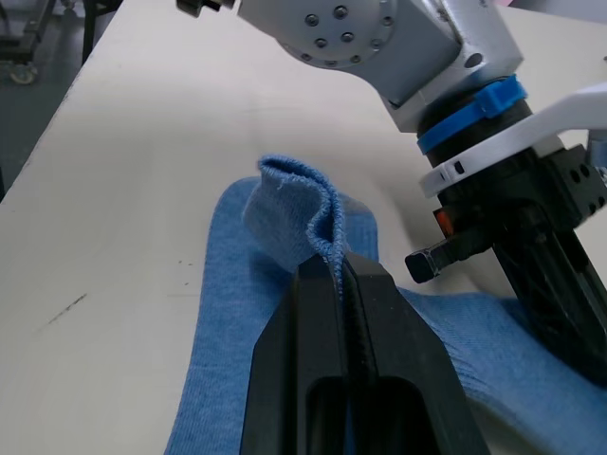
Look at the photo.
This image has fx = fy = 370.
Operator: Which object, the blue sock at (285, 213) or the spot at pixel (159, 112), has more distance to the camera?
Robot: spot at pixel (159, 112)
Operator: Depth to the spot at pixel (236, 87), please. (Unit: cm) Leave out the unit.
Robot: 26.9
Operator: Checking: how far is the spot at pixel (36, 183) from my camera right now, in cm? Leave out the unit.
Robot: 18.0
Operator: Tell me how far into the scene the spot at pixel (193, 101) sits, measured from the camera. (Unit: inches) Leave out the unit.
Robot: 9.8
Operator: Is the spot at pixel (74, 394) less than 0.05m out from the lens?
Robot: No.
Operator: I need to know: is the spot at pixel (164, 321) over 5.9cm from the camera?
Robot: Yes.
